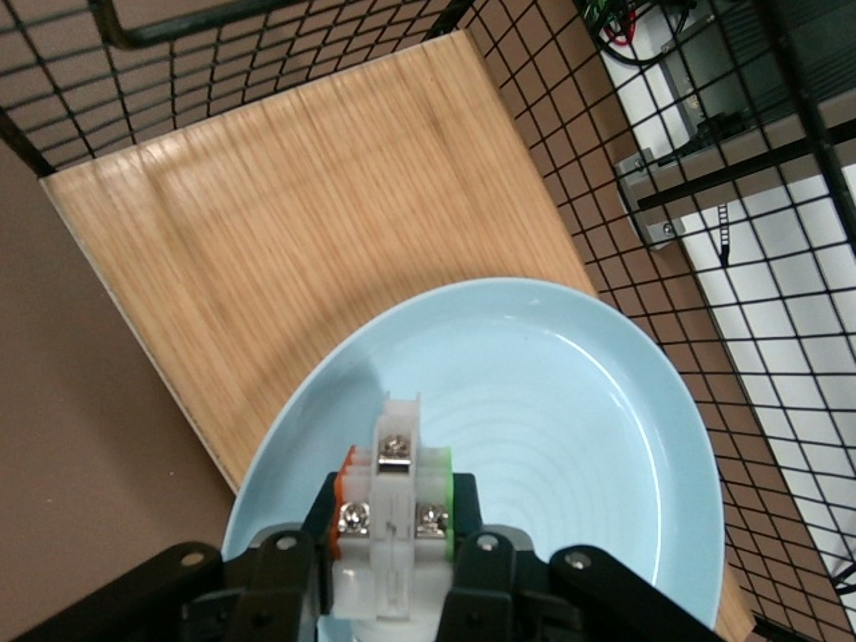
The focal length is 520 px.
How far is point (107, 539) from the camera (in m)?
0.27
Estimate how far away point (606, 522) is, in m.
0.21
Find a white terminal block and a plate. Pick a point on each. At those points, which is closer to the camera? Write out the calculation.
White terminal block: pixel (393, 565), depth ~ 12.7 cm
Plate: pixel (554, 401), depth ~ 19.9 cm
Comparison: 12.7 < 19.9
Closer to the camera: white terminal block
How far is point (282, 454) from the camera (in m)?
0.15
